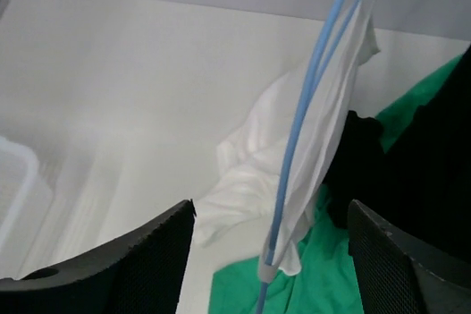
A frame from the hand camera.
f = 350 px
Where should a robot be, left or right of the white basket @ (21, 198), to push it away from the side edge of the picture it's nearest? Left
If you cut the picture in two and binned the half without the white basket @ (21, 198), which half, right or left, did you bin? Right
